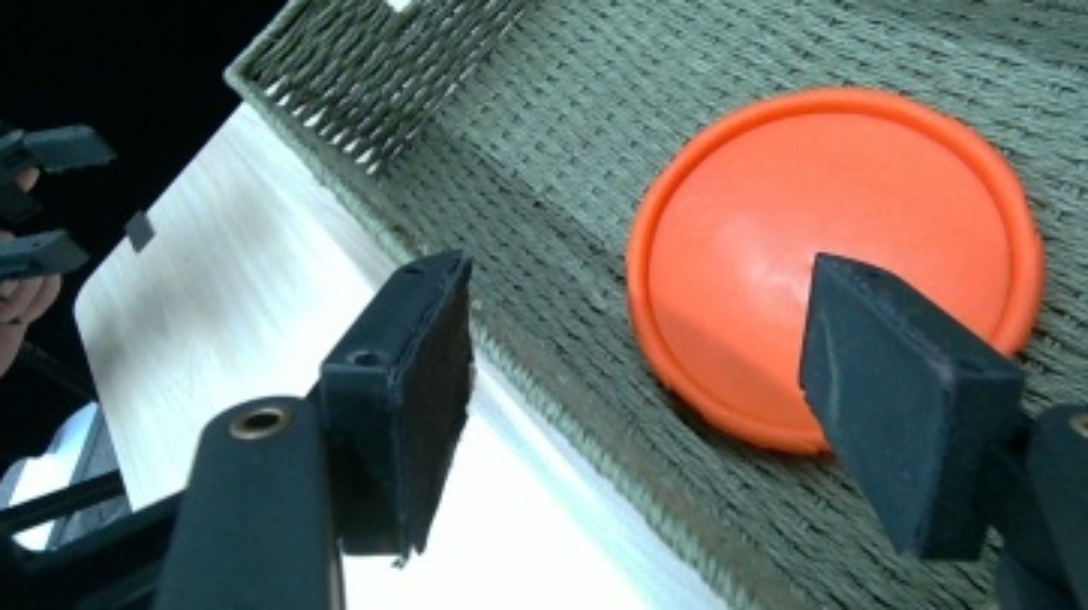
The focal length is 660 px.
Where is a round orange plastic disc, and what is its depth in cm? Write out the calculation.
Location: (843, 172)
Opposite edges: (643, 351), (1004, 165)
Apparent span = √((1004 - 643)² + (351 - 165)²) = 406 px
Actual span ≈ 14.9 cm
Depth = focal length · actual span / apparent span = 660 · 14.9 / 406 = 24.2 cm
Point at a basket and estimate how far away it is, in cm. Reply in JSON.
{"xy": [491, 109], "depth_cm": 40.4}
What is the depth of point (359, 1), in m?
0.353
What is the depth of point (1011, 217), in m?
0.225
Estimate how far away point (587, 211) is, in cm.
33.7
